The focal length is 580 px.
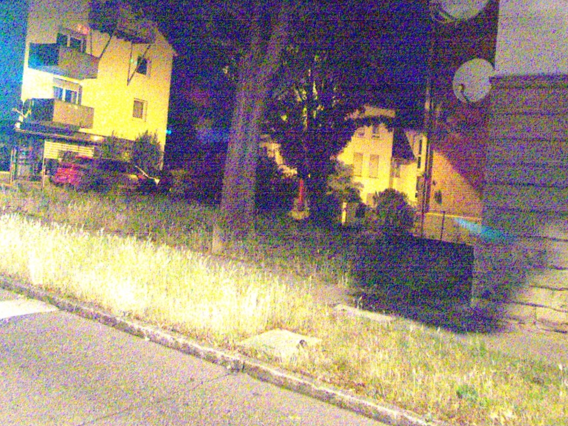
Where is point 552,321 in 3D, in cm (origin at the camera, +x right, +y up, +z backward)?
(317, -123, -692)

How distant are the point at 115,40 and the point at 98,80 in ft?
8.68

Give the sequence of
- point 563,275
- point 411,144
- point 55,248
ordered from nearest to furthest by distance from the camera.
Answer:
point 563,275 < point 55,248 < point 411,144

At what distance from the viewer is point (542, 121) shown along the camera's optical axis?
699 cm

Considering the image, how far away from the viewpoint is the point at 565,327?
6.85 meters

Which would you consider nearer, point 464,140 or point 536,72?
point 536,72

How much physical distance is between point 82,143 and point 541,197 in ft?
97.0

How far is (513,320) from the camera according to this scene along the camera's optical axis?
713cm

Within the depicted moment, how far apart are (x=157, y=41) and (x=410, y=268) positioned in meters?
30.4

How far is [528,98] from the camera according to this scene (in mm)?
7090

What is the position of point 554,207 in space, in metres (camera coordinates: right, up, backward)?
(3.23, 0.07, -6.95)

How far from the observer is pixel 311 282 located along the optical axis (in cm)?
840

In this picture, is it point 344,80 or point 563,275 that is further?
point 344,80

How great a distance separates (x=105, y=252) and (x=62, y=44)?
103 feet

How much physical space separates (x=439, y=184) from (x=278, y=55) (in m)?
12.2

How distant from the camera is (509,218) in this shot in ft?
23.6

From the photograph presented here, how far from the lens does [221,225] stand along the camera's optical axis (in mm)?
11827

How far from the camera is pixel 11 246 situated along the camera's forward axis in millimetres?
7152

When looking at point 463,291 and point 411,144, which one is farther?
point 411,144

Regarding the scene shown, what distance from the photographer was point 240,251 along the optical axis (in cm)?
1006

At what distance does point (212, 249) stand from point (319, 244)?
2620 mm

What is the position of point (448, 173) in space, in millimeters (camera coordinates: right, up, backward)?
(6108, 1414, -21482)

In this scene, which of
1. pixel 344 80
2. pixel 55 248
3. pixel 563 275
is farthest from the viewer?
pixel 344 80
